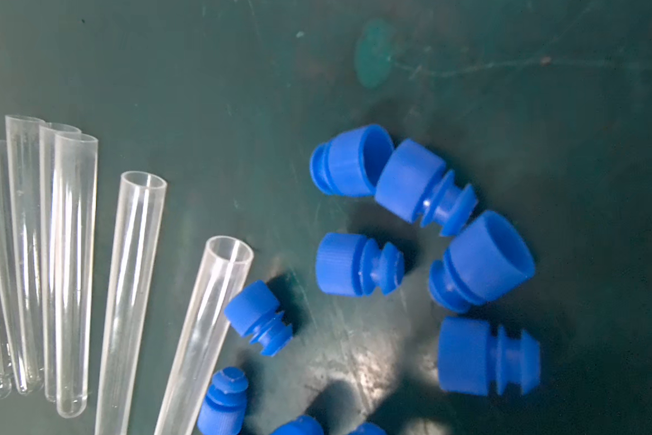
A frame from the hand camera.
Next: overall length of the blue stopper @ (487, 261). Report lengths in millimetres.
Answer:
Approximately 22mm.
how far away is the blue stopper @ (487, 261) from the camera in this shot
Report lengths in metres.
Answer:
It's roughly 0.077m from the lens.
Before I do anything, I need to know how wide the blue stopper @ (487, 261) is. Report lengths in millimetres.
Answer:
Around 15mm across.
